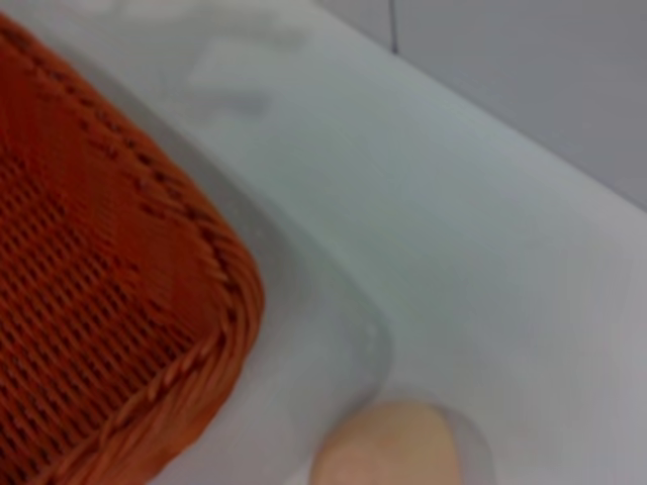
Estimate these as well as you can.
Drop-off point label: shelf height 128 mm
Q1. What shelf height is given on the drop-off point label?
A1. The label gives a shelf height of 128 mm.

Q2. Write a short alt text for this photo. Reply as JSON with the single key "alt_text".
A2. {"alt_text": "A reddish-orange woven basket on a pale surface, with a smooth beige object partly in view at the bottom edge."}

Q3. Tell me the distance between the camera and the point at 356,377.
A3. The depth is 27.4 centimeters.

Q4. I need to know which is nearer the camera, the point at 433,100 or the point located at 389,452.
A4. Closer: the point located at 389,452

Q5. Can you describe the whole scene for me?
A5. A reddish-orange woven basket sits on a pale, smooth surface at the left, and the part of it in view looks empty. A rounded beige object is partly visible at the bottom edge. The upper right corner shows a plain grey area beyond the edge of the surface.

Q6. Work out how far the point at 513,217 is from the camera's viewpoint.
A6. The point at 513,217 sits about 30.1 centimeters away.

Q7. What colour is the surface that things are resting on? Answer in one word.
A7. White

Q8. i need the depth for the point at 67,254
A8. Around 30.5 centimeters.

